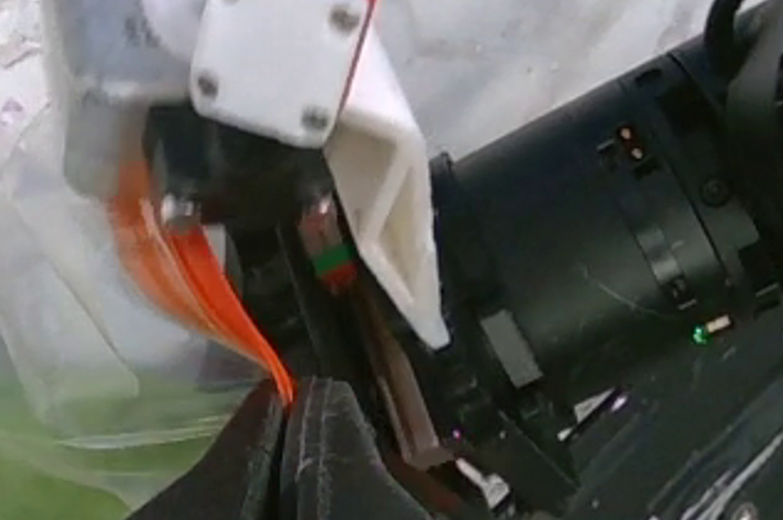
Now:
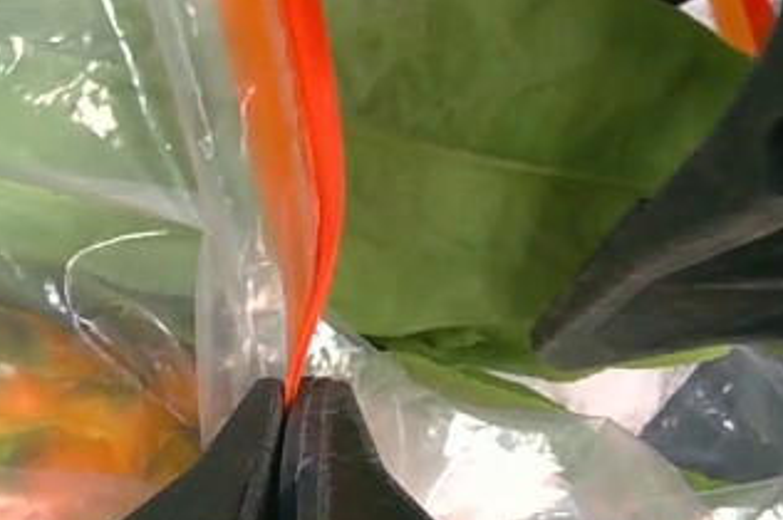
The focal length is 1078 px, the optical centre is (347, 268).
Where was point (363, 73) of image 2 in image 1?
hidden
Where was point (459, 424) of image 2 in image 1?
hidden
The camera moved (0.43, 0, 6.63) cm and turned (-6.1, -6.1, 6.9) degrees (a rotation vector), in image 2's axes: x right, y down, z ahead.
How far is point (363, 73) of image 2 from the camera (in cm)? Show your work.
Same point in image 1: hidden, so can't triangulate
Depth ≈ 17.6 cm
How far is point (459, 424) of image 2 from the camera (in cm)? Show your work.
Same point in image 1: hidden, so can't triangulate
Depth ≈ 17.9 cm
